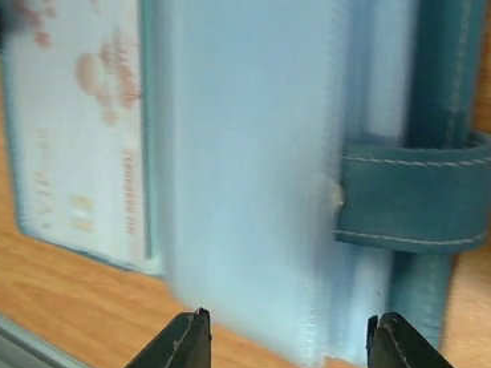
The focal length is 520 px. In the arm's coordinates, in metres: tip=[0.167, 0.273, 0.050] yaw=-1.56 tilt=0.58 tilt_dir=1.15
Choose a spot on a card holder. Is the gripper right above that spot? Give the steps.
Card holder: pixel (317, 173)
Where the gripper would land: (339, 294)
Gap right in the image ≈ -0.004 m
Gap up in the image ≈ 0.027 m
Image right, in the arm's axes = (cos(yaw), sin(yaw)) = (cos(-1.56), sin(-1.56)) = (0.011, -1.000)
Image up, in the arm's axes = (-sin(yaw), cos(yaw)) = (1.000, 0.011)
Move = gap right * image right + gap up * image up = -0.004 * (0.011, -1.000) + 0.027 * (1.000, 0.011) = (0.027, 0.004) m
Goal = tip + move = (0.167, 0.273) + (0.027, 0.004) = (0.194, 0.277) m
Distance to move = sqrt(0.027^2 + 0.004^2) = 0.027 m
Lined up (within 0.02 m)? 0.027 >= 0.02, so no
